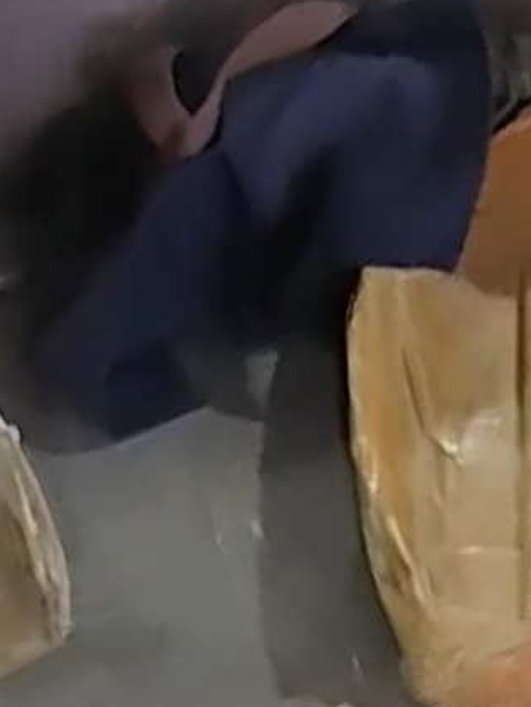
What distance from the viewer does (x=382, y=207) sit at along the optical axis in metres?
0.572

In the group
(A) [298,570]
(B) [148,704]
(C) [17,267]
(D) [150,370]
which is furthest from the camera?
(C) [17,267]

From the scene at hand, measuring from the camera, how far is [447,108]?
56.3cm

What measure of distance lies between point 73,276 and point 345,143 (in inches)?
5.45

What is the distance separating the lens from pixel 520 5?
715 millimetres

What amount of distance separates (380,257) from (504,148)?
140mm

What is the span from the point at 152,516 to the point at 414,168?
0.191 metres

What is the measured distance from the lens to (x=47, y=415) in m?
0.574

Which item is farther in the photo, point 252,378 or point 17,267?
point 17,267

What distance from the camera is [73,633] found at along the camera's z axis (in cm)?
48.4

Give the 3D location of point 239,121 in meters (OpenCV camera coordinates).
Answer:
(-0.012, -0.107, 0.591)

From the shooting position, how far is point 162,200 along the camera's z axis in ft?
1.904

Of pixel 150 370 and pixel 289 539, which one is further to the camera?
pixel 150 370

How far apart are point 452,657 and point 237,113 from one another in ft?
0.876

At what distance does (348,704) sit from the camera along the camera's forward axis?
1.555ft

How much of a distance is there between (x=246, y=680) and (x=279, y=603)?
0.127ft

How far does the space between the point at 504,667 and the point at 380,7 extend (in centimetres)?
32.9

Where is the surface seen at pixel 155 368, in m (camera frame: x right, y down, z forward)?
(-0.051, 0.007, 0.586)

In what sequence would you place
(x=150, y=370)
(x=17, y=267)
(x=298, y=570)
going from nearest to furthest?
(x=298, y=570) → (x=150, y=370) → (x=17, y=267)

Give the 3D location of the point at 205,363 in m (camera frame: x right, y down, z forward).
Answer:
(-0.028, 0.005, 0.590)

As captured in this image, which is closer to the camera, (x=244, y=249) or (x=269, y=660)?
(x=269, y=660)

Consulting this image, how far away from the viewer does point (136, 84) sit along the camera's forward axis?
2.042 feet

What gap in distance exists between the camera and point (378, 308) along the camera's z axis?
602mm
